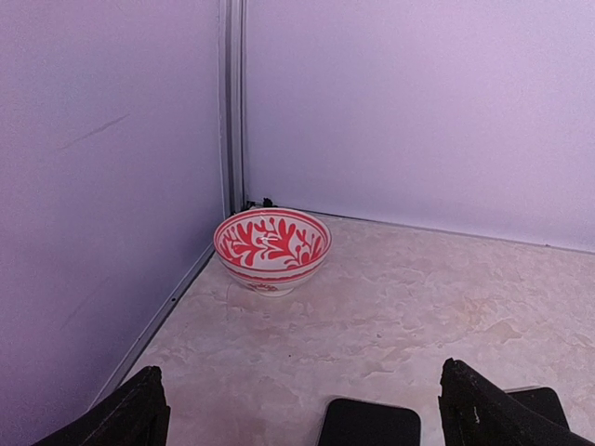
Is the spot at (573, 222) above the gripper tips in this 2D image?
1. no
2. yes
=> 2
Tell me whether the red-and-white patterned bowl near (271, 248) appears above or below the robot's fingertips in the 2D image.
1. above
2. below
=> 1
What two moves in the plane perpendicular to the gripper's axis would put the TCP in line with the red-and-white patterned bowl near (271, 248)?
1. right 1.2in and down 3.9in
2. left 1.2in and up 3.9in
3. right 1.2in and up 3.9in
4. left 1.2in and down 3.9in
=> 4
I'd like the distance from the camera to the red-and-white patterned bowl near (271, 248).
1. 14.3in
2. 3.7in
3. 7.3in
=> 1
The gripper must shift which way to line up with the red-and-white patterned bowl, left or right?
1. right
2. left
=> 2
